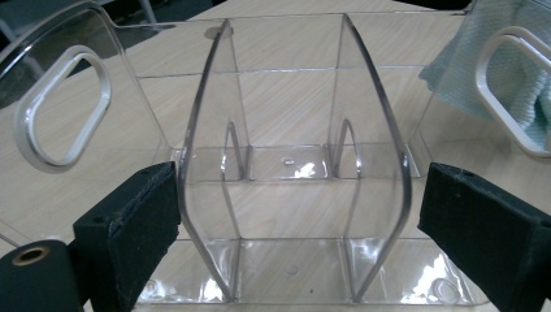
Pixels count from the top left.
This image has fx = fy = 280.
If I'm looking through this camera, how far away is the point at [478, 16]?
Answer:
roughly 19cm
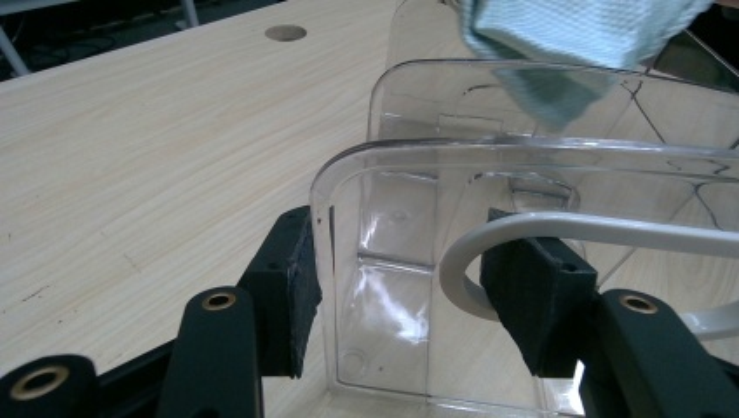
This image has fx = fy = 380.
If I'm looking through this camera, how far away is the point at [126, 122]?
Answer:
roughly 31cm
